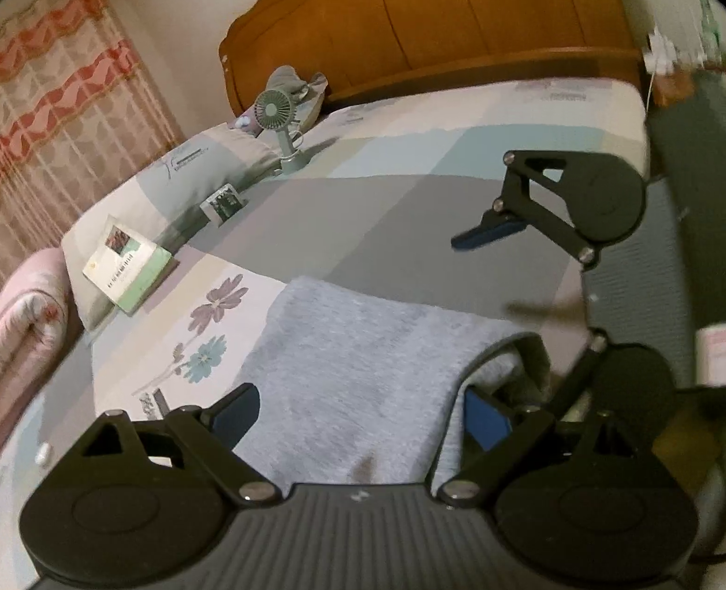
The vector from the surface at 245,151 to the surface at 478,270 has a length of 0.733 metres.
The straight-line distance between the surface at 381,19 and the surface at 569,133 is 0.717 metres.
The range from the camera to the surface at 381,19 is 0.768 metres.
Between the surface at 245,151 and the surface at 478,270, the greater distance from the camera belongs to the surface at 245,151.
